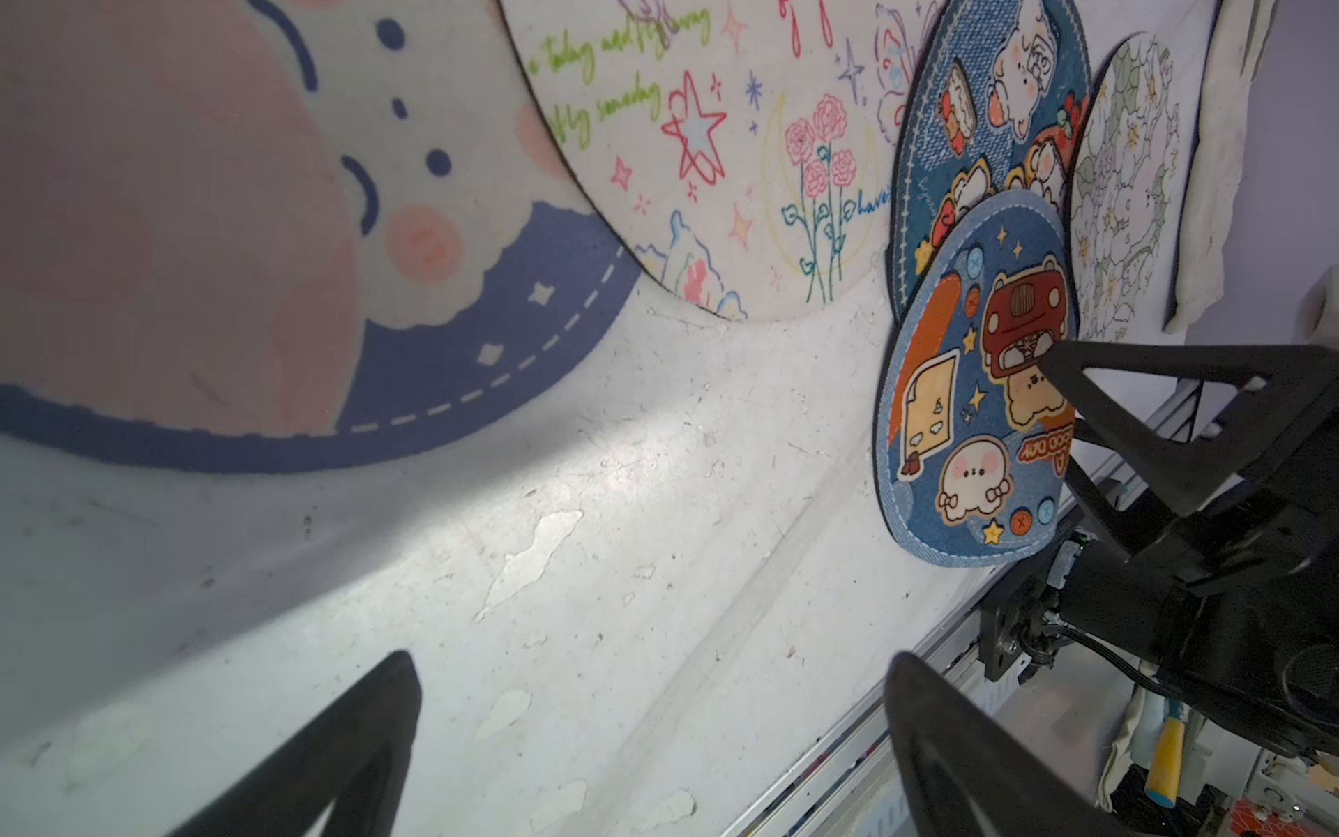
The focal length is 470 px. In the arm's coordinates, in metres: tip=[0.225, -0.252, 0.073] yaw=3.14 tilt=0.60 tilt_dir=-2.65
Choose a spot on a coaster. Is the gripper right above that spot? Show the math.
Coaster: pixel (973, 423)
Where the gripper would land: (568, 558)
Error right in the picture ≈ 0.222 m
Error up in the picture ≈ 0.012 m
Picture right, in the arm's axes = (cos(yaw), sin(yaw)) = (cos(3.14), sin(3.14)) = (-1.000, 0.002)
Picture up, in the arm's axes = (-sin(yaw), cos(yaw)) = (-0.002, -1.000)
Move = error right × picture right + error up × picture up = 0.222 × (-1.000, 0.002) + 0.012 × (-0.002, -1.000) = (-0.222, -0.012) m
Target = tip + move = (0.225, -0.252) + (-0.222, -0.012) = (0.003, -0.264) m
Length of the move = √((-0.222)² + (-0.012)²) = 0.222 m
Lined up (within 0.02 m)? 0.222 ≥ 0.02, so no
